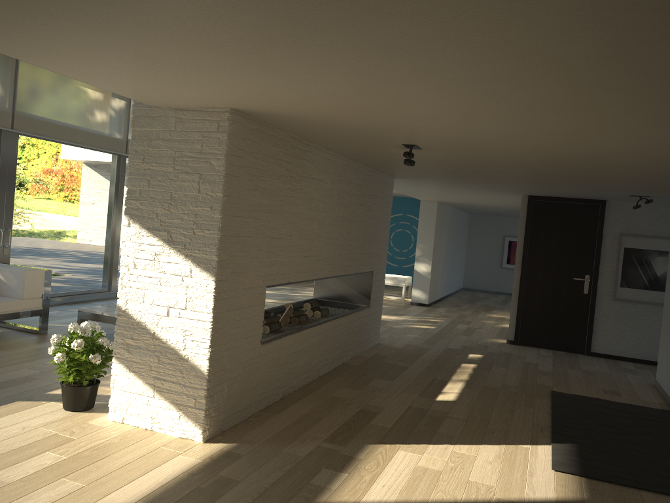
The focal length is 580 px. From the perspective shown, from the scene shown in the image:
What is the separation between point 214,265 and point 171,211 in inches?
17.2

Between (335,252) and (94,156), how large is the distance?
440 cm

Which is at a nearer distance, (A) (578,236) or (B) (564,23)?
(B) (564,23)

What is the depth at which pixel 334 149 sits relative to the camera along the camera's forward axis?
15.4 ft

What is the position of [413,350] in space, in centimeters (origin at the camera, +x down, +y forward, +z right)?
(121, 661, 89)

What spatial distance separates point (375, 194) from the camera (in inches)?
244

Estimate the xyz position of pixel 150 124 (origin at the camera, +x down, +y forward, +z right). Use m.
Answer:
(-0.72, 3.52, -1.12)

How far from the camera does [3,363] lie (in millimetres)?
4658

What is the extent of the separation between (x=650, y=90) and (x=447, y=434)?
2.57 metres

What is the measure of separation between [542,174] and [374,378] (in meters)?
2.36

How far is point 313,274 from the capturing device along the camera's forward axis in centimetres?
477

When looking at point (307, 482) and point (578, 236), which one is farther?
point (578, 236)

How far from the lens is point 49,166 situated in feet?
23.5

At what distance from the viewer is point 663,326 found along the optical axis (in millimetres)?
5842

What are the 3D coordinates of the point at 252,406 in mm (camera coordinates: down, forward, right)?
(1104, 3948, -559)

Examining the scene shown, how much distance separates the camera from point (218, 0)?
5.54ft

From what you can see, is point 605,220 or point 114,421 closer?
point 114,421

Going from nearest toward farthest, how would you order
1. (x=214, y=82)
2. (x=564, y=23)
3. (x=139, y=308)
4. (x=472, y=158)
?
(x=564, y=23)
(x=214, y=82)
(x=139, y=308)
(x=472, y=158)

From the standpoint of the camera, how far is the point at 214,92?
2940 millimetres

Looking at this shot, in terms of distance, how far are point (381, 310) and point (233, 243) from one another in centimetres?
362

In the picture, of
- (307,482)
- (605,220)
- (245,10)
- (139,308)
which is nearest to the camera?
(245,10)

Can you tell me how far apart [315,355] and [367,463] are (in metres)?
1.71

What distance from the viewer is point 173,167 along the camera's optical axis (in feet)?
11.3
